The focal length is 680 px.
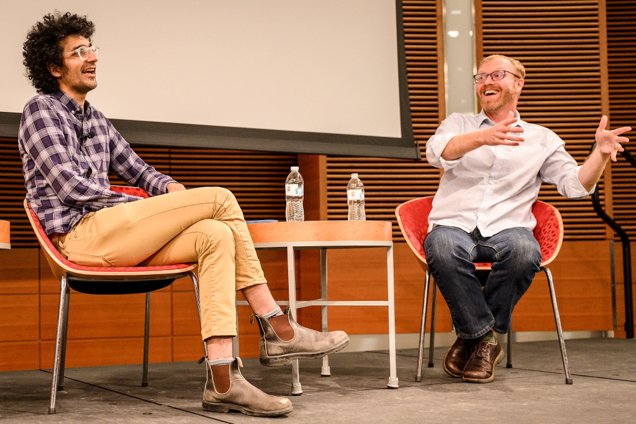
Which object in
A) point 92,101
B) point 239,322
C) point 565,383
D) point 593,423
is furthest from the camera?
point 239,322

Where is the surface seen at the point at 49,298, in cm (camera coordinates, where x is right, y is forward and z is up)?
(-146, 373, -47)

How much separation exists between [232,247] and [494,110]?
1.57 metres

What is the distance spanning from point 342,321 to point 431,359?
38.0 inches

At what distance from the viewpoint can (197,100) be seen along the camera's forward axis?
11.5ft

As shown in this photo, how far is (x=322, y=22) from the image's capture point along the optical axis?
12.5 feet

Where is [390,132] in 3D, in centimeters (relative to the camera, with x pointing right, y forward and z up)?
(42, 389, 46)

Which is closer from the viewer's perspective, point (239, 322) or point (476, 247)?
point (476, 247)

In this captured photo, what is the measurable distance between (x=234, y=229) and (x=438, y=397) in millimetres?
923

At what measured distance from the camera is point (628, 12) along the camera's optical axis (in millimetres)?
5352

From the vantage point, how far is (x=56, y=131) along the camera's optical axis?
2391mm

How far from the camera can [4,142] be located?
12.6ft

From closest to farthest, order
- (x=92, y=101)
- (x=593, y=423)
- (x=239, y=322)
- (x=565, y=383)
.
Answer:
(x=593, y=423)
(x=565, y=383)
(x=92, y=101)
(x=239, y=322)

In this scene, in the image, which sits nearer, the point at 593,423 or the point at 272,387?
the point at 593,423

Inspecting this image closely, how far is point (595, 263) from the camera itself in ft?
14.9

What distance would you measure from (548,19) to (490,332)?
2.64 metres

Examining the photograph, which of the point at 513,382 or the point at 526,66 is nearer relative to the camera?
the point at 513,382

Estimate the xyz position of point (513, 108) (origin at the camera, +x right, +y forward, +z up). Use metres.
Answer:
(0.93, 3.27, 0.49)

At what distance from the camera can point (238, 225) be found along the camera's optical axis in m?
2.30

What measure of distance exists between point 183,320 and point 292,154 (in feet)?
4.24

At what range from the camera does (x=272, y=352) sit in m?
2.22

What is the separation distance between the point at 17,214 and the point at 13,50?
3.56 ft

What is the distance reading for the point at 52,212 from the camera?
2.37 meters
